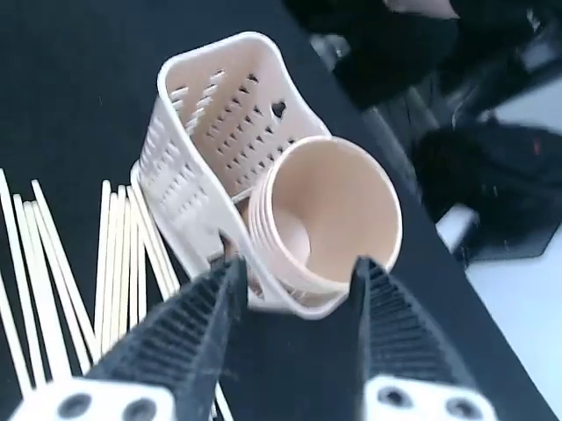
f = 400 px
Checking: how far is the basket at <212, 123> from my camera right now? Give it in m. 0.305
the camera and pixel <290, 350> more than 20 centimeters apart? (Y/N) Y
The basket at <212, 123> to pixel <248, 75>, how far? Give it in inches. 2.4
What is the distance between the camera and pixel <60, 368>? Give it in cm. 28.0
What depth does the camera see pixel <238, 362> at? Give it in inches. 13.0
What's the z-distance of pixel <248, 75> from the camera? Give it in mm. 256
